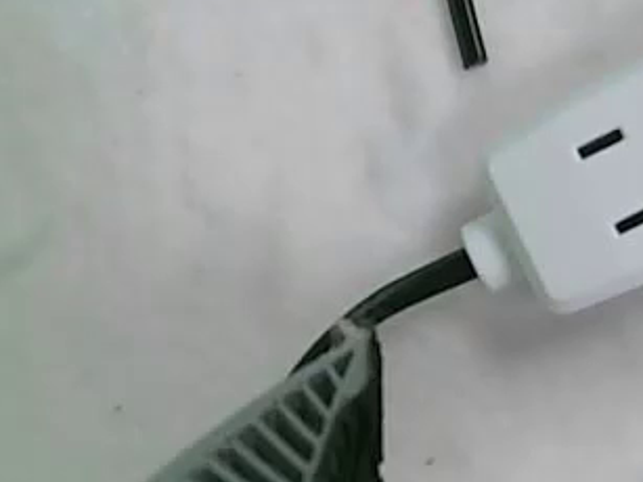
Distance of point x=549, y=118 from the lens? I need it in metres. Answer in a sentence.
Along the camera's viewing axis, point x=549, y=118 is 0.129m out.
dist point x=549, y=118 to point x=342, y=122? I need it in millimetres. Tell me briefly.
Straight-line distance, point x=549, y=118 to point x=342, y=122: 40mm.
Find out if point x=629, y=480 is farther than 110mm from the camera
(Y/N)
Y
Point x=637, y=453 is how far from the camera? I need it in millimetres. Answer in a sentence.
Seen from the camera, point x=637, y=453 lies at a depth of 143mm.
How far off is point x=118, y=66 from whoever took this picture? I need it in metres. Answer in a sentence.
The estimated depth of point x=118, y=66 from the camera is 0.170m.
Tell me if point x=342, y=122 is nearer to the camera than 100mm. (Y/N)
N
